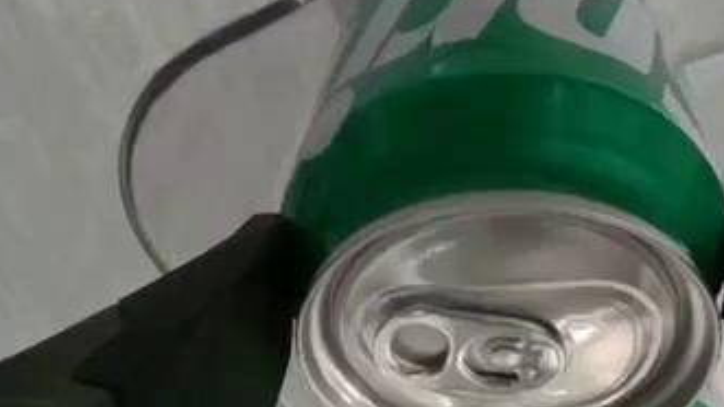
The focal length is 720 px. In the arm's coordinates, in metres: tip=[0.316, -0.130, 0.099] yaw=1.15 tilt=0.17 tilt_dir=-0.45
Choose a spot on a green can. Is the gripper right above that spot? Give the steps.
Green can: at (506, 198)
Going straight down, the gripper lands at: (519, 242)
Gap right in the picture ≈ -0.004 m
Gap up in the picture ≈ 0.020 m
Picture right, in the arm's axes = (cos(yaw), sin(yaw)) = (cos(1.15), sin(1.15)) = (0.408, 0.913)
Picture up, in the arm's axes = (-sin(yaw), cos(yaw)) = (-0.913, 0.408)
Move = gap right * picture right + gap up * picture up = -0.004 * (0.408, 0.913) + 0.020 * (-0.913, 0.408) = (-0.020, 0.005) m
Goal = tip + move = (0.316, -0.130) + (-0.020, 0.005) = (0.296, -0.125) m
Distance to move = sqrt((-0.020)^2 + 0.005^2) = 0.021 m
Lined up (within 0.02 m)? 0.021 >= 0.02, so no
